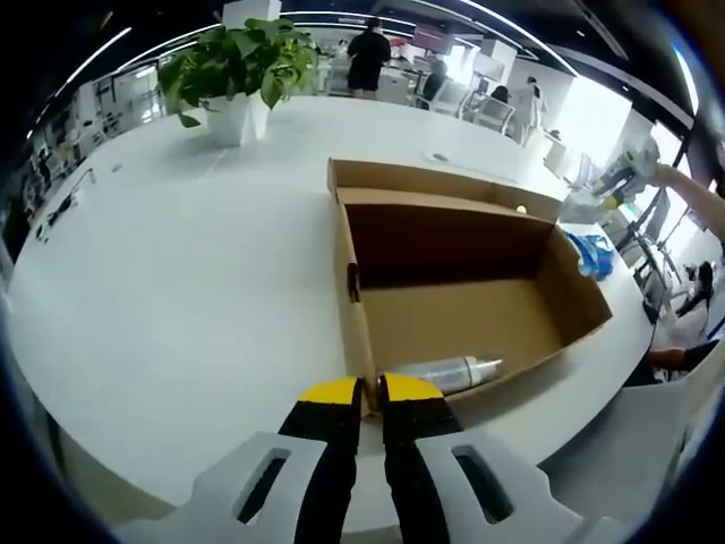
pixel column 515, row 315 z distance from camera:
0.25 m
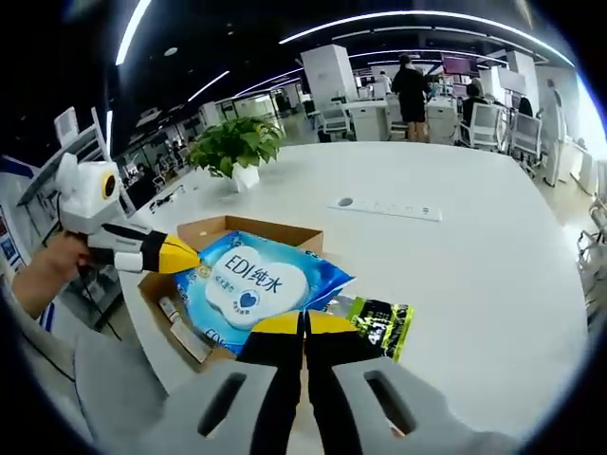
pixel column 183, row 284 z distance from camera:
0.17 m
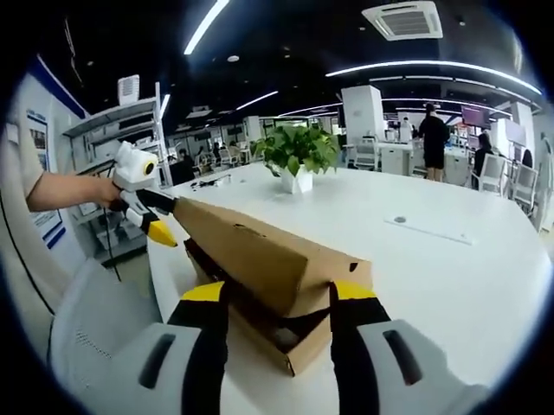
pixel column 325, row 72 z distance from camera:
3.47 m
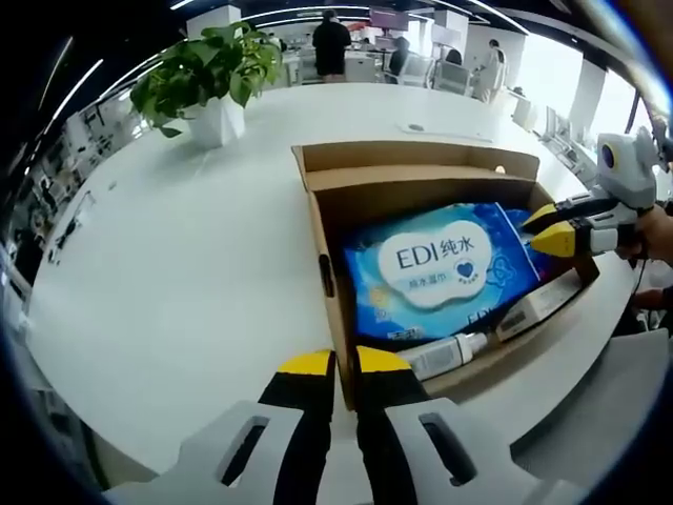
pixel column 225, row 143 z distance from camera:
0.43 m
